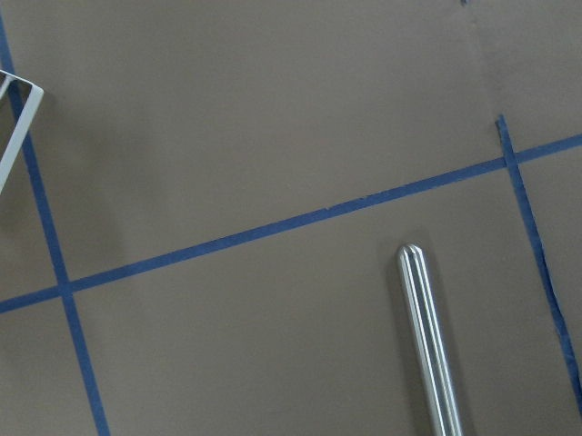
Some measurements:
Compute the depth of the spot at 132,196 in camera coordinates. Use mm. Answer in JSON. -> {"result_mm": 366}
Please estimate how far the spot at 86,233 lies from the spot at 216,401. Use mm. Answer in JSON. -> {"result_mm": 183}
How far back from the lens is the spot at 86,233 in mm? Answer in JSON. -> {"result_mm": 365}
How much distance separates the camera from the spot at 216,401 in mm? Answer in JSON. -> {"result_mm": 362}
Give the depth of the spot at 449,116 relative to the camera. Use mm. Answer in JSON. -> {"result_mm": 370}
